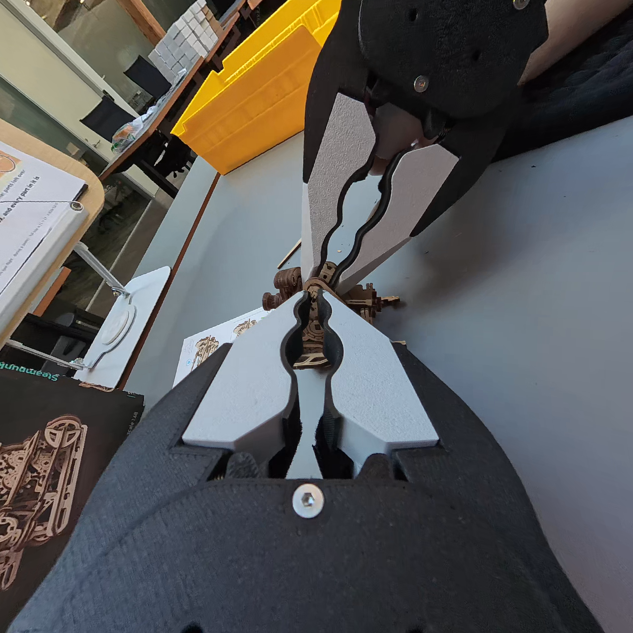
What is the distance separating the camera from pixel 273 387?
79mm

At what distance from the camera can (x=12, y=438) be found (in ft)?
0.696

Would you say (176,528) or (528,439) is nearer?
(176,528)

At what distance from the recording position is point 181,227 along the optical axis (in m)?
0.518

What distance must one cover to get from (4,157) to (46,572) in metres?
0.432

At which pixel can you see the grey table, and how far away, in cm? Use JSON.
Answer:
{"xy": [513, 308], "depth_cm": 15.3}

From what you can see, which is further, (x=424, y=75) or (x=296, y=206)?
(x=296, y=206)

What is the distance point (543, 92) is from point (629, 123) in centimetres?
5.6

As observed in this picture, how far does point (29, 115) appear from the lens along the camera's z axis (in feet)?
10.723

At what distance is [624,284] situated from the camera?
13.2 centimetres

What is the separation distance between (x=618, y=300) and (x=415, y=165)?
0.119 m

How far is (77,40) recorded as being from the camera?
3.748m

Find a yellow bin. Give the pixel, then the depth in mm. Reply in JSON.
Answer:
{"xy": [253, 103], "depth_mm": 391}

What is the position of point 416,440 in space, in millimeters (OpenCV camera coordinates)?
(24, 30, 64)

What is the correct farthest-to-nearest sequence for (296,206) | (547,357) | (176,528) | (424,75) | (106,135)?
(106,135), (296,206), (547,357), (424,75), (176,528)

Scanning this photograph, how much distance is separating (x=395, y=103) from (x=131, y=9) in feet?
16.662

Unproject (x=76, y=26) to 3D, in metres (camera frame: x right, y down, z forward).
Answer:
(-3.386, -4.098, 3.749)

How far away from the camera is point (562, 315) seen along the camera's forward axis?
0.139 meters

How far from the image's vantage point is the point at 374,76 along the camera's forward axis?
0.121 metres
